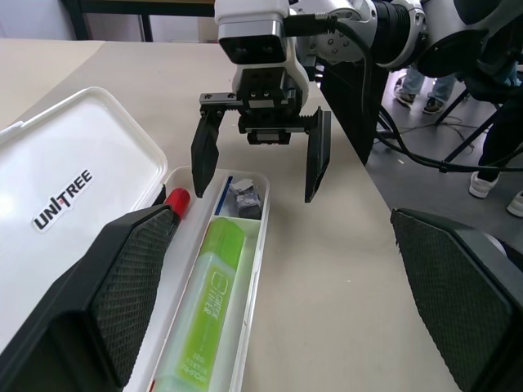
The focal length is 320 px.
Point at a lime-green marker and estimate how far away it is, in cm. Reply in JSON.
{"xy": [191, 349], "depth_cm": 17.2}
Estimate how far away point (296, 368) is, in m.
0.167
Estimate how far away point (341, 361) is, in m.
0.171
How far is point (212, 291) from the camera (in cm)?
20.1
